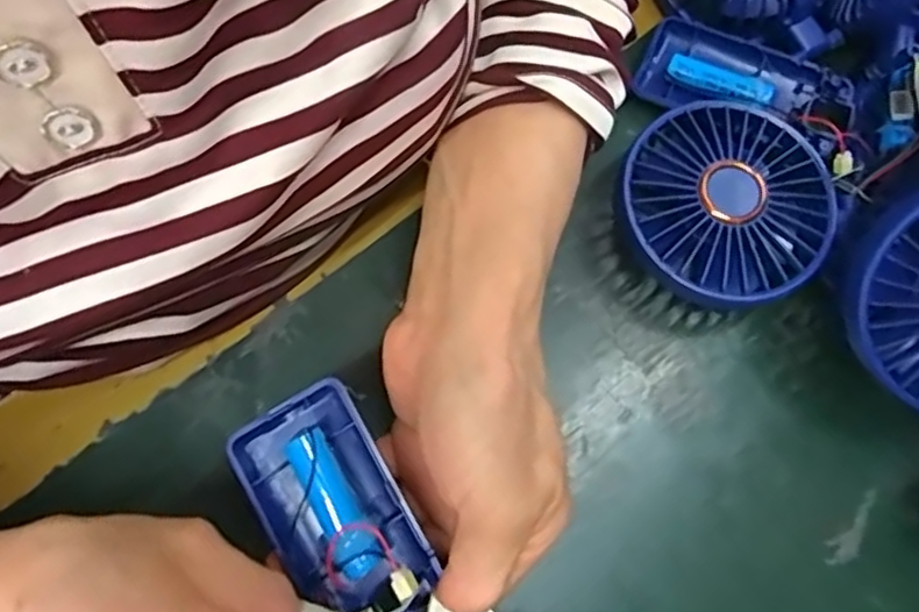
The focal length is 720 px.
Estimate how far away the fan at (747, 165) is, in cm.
31.3
